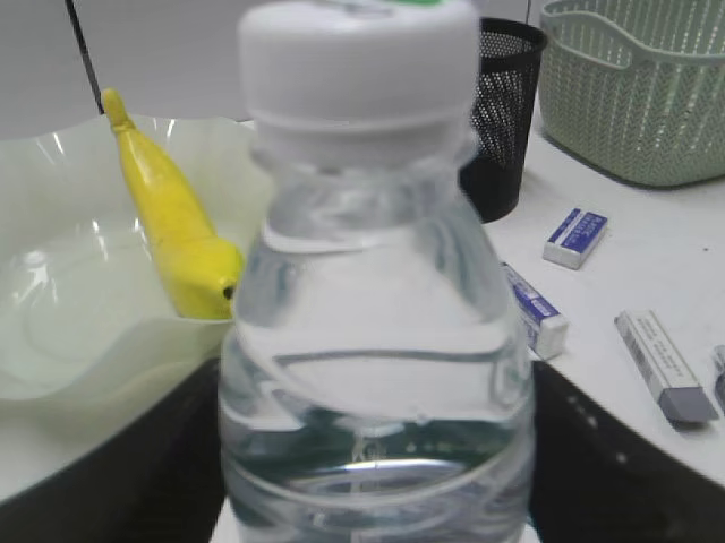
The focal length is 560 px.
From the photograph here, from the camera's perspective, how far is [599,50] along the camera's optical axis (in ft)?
1.121

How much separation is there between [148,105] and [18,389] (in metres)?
0.263

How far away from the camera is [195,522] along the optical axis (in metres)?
0.095

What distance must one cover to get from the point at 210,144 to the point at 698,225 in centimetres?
29.0

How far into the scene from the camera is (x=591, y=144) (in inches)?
14.95

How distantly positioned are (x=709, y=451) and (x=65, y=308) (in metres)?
0.294

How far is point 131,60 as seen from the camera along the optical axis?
1.360 feet

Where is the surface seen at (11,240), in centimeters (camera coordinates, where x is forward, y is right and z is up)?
(30.5, -19.0, 0.6)

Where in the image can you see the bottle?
(374, 307)

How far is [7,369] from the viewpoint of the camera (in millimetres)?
253

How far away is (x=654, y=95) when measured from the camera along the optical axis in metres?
0.321

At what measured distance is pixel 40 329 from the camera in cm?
27.3

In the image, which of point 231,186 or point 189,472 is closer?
point 189,472

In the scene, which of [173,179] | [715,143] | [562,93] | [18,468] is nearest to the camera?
[18,468]

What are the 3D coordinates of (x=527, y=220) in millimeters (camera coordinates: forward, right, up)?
(338, 100, 19)

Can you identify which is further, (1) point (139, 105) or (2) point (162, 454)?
(1) point (139, 105)

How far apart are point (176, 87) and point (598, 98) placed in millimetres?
308

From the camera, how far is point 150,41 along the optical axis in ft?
1.352
